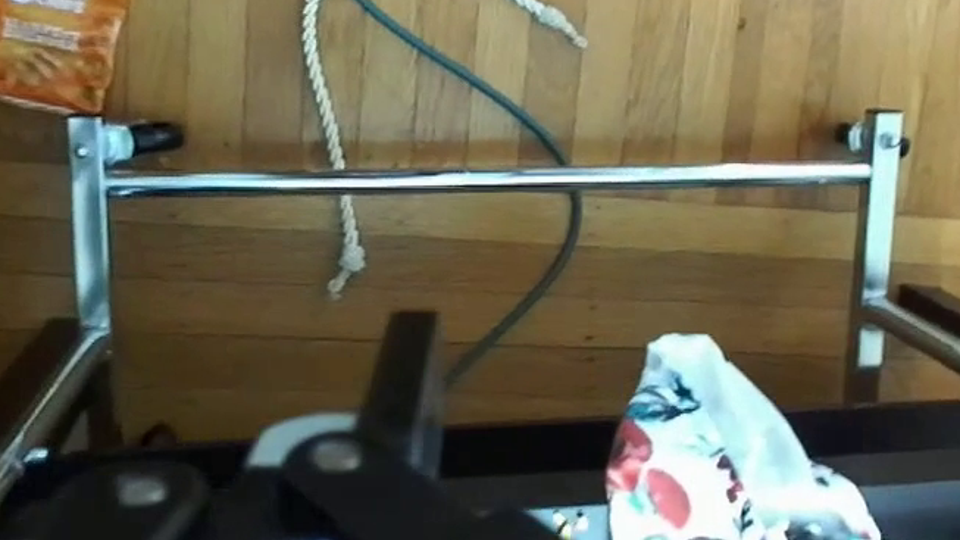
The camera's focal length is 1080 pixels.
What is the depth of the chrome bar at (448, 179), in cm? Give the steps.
Actual span ~ 67.0 cm
Opposite edges: (106, 184), (870, 174)
Apparent span = sqrt((870 - 106)**2 + (184 - 174)**2) = 764 px
Distance = focal length * actual span / apparent span = 1080 * 67.0 / 764 = 94.7 cm
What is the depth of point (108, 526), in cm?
10.2
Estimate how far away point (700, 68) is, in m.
1.067
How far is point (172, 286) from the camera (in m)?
1.015
